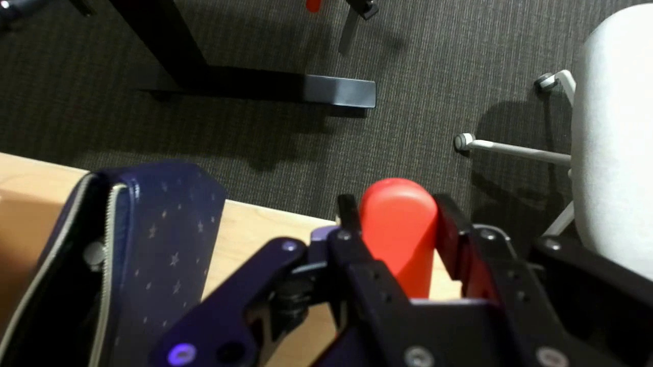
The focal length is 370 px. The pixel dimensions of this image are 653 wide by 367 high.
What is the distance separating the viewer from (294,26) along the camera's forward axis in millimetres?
1123

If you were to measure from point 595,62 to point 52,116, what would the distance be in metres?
1.299

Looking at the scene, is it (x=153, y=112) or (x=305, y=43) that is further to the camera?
(x=305, y=43)

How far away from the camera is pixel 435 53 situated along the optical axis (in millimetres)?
1158

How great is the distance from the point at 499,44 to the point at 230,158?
0.908 metres

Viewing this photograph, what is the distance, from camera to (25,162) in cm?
28.2

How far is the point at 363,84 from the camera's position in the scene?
3.406 ft

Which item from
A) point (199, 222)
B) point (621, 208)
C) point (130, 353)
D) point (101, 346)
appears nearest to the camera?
point (101, 346)

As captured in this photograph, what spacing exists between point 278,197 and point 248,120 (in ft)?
0.785

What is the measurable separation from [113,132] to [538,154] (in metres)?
1.154

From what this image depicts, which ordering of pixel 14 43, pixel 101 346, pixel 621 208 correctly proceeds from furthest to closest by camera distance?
pixel 14 43 > pixel 621 208 > pixel 101 346

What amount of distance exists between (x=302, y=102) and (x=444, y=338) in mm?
976

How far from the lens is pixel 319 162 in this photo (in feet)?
3.549

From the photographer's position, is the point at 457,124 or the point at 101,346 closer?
the point at 101,346

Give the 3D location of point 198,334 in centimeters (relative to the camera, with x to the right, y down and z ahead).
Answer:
(-2.9, 3.4, 8.4)

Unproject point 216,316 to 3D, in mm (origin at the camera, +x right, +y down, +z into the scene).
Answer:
(-27, 32, 89)

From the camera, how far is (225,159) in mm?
1056

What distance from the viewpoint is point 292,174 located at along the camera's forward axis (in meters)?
1.070

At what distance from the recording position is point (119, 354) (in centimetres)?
17.1

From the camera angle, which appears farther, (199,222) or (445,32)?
(445,32)

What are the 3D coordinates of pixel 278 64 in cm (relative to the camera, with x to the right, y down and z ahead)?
(-14.8, -35.4, 110.5)

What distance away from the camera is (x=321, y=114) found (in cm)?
109.8

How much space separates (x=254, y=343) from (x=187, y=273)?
0.552 feet
